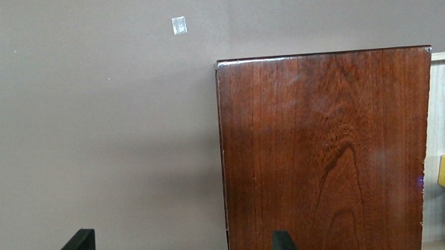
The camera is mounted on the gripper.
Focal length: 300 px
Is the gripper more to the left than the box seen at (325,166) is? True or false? true
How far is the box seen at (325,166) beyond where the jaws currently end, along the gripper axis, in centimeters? 21.4cm ahead.
